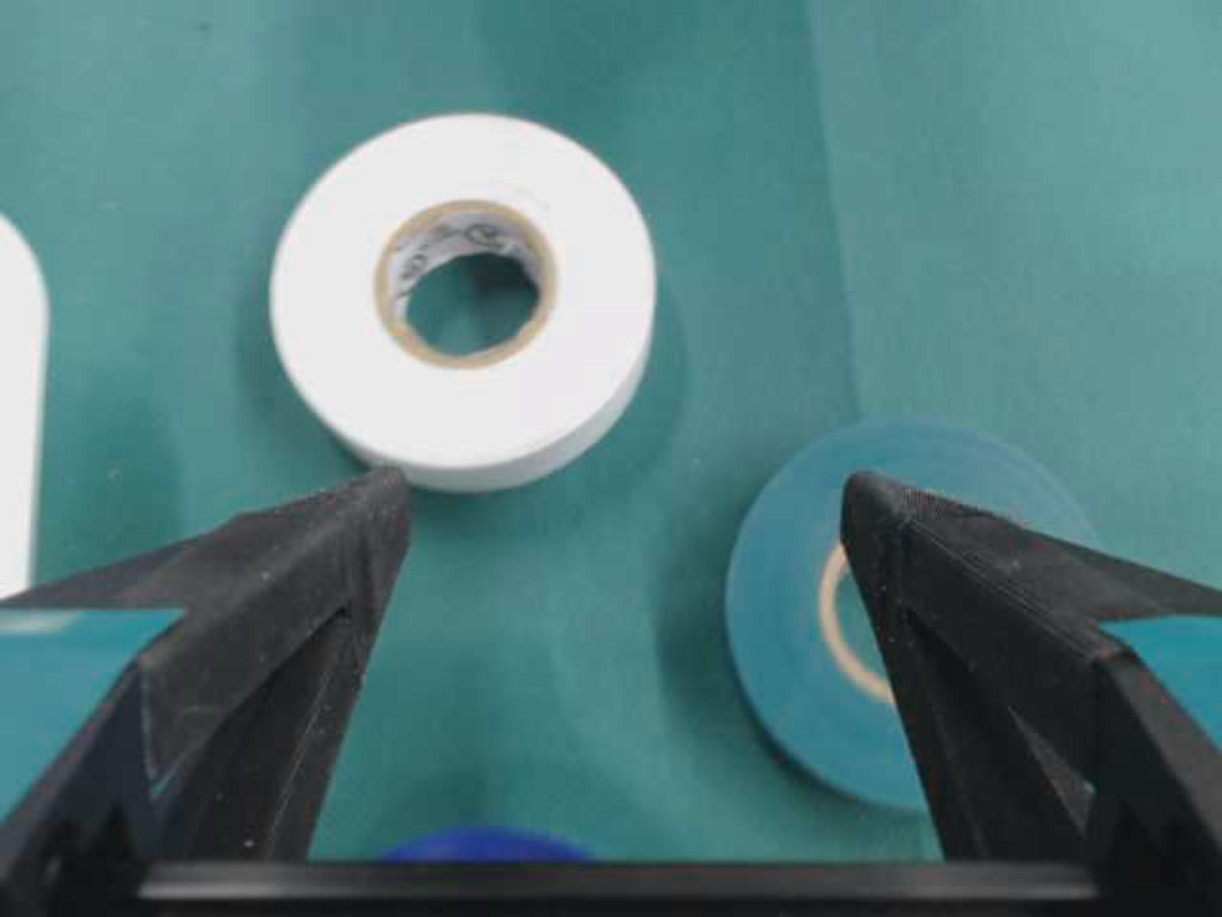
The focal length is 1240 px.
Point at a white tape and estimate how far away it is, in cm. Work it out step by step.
Position in the image: (440, 190)
Opposite edges: (272, 302), (653, 302)
Size in pixels = 653 - 272 = 381 px
Actual size ≈ 7.5 cm
Distance = focal length · actual size / size in pixels = 1240 · 7.5 / 381 = 24.4 cm
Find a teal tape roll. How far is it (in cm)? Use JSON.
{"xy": [808, 663], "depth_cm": 22.1}
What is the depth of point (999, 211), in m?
0.270
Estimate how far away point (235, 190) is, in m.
0.274
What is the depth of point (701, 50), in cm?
28.4
